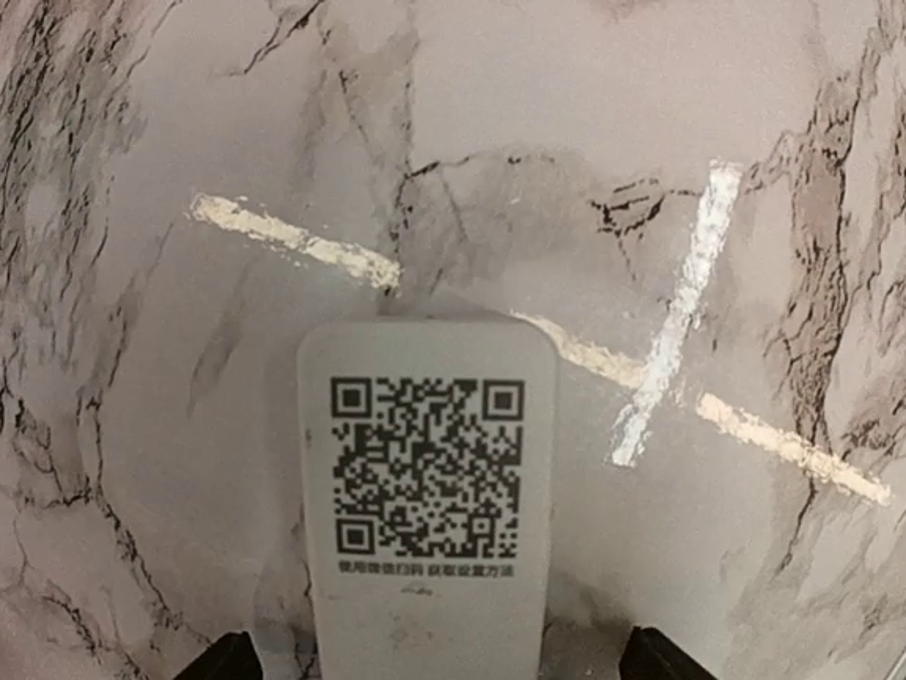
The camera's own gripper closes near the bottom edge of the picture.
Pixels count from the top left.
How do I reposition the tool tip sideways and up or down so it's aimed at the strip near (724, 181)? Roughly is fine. 5 cm to the right, 9 cm up.
